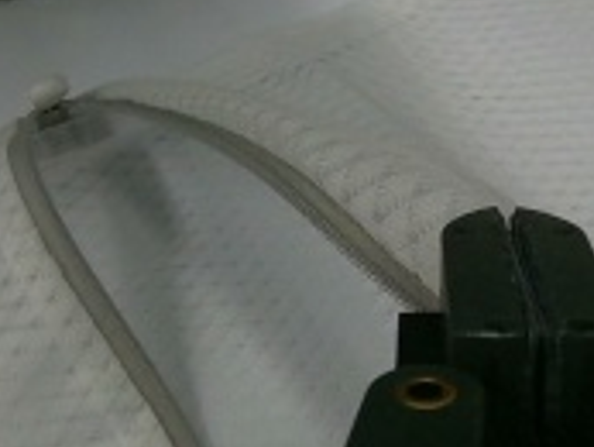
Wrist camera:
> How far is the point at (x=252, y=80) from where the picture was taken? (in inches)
Around 10.0 inches.
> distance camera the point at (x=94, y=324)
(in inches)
Looks like 8.1 inches.
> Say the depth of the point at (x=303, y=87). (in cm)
I'd say 24.5 centimeters.
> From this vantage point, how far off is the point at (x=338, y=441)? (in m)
Approximately 0.174 meters.
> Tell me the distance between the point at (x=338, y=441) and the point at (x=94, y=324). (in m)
~0.073 meters
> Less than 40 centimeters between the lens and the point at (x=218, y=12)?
yes
